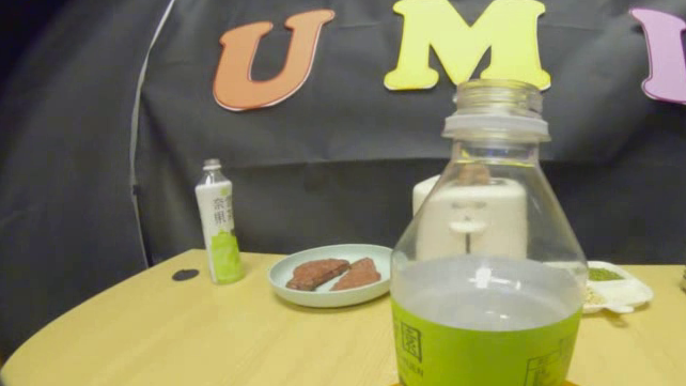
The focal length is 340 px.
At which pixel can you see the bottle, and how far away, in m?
(480, 330), 0.077 m

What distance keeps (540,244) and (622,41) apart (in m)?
0.73

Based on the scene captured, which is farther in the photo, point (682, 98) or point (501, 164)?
point (682, 98)

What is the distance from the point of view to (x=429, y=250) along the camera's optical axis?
9.7cm

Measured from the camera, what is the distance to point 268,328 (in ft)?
1.21

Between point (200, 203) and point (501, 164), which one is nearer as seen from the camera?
point (501, 164)

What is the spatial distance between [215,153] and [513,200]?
2.545 feet

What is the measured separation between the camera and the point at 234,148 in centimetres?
75.4

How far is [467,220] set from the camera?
9.3 cm

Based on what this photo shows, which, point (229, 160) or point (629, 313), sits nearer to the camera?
point (629, 313)

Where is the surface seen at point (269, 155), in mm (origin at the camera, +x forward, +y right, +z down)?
(726, -162, -93)

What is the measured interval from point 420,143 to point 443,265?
1.840 feet

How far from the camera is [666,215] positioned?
0.46 meters

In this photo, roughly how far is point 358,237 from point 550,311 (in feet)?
1.95

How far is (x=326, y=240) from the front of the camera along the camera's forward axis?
0.69 metres

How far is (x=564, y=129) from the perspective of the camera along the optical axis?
21.00 inches

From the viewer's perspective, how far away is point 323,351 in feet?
1.02

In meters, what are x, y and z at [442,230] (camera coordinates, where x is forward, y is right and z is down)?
(0.096, 0.029, 0.012)
